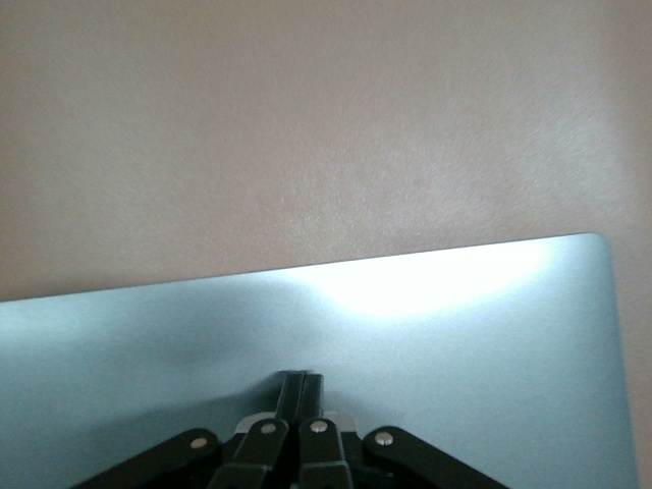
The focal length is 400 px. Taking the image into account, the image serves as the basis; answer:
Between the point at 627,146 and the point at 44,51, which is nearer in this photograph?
the point at 44,51

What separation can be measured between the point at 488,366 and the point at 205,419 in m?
0.13

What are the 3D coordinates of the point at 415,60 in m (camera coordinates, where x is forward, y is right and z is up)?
(0.190, 0.042, 0.091)

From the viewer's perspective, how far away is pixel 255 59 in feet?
0.59

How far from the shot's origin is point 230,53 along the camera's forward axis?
178 millimetres

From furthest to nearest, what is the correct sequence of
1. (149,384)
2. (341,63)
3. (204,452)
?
(341,63) → (149,384) → (204,452)

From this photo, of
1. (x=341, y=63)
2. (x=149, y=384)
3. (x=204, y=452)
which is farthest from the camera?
(x=341, y=63)

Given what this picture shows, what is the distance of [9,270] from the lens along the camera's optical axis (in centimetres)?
16.1

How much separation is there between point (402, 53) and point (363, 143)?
1.94 inches

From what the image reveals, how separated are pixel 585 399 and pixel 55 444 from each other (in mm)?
238

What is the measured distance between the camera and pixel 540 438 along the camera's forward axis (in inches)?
7.38

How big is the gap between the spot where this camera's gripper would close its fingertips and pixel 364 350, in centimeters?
3.3

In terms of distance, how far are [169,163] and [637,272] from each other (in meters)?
0.24

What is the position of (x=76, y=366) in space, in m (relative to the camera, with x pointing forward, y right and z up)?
(0.159, -0.103, -0.048)

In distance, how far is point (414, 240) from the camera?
18.6cm

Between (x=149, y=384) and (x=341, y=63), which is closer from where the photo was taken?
(x=149, y=384)

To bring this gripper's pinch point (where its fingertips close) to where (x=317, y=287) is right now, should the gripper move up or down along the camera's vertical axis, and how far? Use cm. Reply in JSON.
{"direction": "up", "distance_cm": 4.5}

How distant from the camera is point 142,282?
0.17m

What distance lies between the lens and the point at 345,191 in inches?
7.19

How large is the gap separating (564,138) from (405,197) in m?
0.09

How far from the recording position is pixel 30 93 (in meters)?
0.17

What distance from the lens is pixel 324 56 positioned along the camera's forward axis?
18.4cm

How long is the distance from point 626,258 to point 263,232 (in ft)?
0.61

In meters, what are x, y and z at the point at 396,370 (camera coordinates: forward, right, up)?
(0.179, 0.031, -0.055)

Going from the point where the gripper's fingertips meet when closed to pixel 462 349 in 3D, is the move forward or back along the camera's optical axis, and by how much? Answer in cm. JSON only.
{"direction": "forward", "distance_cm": 1.9}

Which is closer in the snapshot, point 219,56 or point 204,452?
point 204,452

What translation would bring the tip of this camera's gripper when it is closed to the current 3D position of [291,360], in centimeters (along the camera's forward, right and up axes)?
(0.8, -0.6, 1.4)
